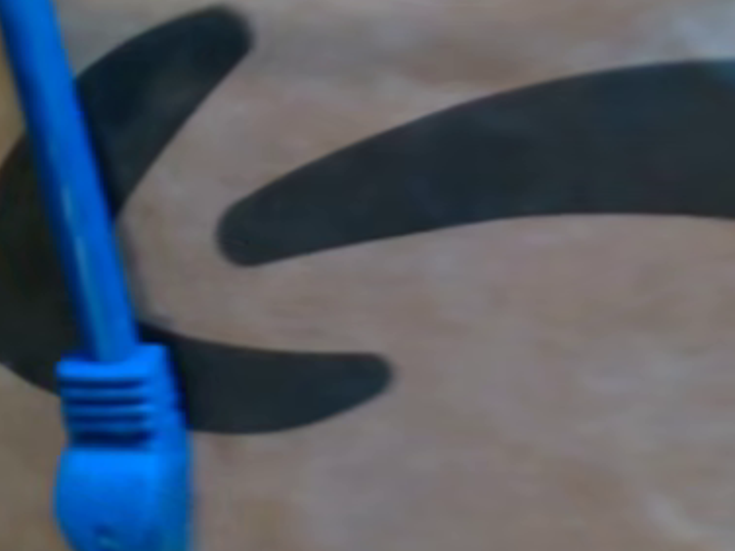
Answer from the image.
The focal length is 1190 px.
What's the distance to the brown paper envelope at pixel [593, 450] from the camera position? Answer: ~162 millimetres.
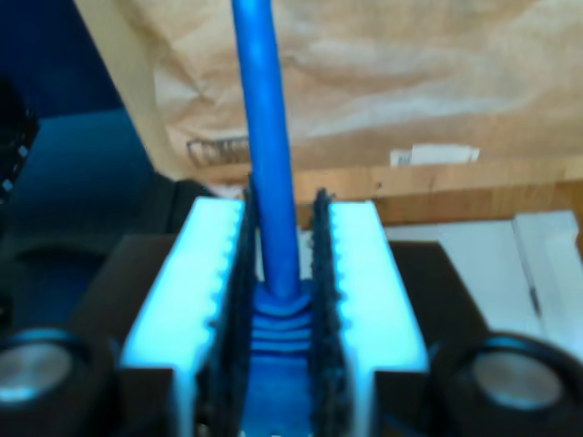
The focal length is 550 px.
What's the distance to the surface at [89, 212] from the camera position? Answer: ~963 millimetres.
